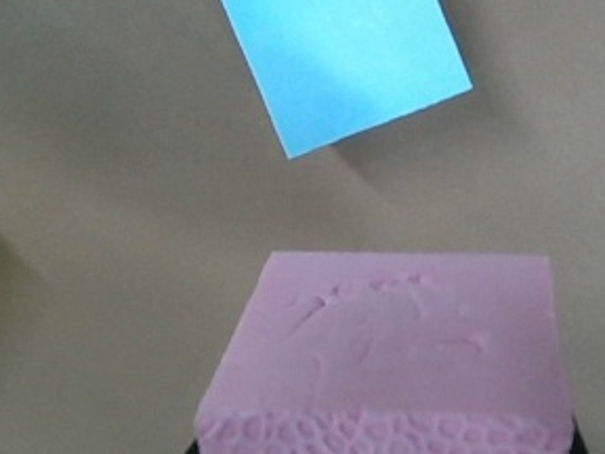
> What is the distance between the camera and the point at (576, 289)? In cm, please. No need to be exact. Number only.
30
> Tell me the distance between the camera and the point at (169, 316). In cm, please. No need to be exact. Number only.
33
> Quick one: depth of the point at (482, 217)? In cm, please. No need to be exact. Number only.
30
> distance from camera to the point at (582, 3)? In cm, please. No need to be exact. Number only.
28
